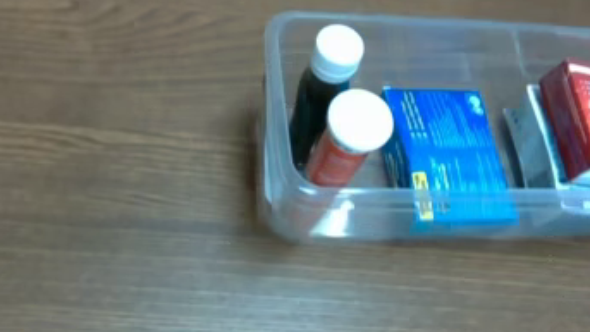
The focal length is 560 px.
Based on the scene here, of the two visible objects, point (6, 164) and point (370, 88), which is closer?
point (6, 164)

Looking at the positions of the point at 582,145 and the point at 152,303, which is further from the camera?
the point at 582,145

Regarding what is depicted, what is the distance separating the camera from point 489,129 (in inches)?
17.31

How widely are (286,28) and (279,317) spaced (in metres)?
0.188

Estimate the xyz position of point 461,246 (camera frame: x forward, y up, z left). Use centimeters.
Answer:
(42.7, -6.1, -12.3)

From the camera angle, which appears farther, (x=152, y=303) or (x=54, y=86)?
(x=54, y=86)

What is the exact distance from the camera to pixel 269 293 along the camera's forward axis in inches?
14.76

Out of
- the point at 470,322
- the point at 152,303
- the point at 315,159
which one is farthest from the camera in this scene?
the point at 470,322

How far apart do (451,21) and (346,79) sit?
0.098 meters

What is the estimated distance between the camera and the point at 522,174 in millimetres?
469

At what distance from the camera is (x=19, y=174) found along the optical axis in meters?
0.370

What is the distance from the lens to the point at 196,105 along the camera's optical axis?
0.431 metres

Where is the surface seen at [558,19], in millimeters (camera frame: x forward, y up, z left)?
(574, 141, -254)

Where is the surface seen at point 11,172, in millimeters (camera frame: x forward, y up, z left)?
(370, -5, 196)

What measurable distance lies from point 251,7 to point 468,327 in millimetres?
311

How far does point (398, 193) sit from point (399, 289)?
11.1 cm

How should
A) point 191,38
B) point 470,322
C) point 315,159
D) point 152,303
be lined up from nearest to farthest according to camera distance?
1. point 315,159
2. point 152,303
3. point 470,322
4. point 191,38

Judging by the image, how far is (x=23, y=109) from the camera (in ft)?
1.293

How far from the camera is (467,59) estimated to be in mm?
426

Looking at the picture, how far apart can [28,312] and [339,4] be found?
1.193 ft

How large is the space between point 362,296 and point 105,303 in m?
0.173

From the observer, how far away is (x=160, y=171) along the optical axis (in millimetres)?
398

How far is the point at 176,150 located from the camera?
1.338ft
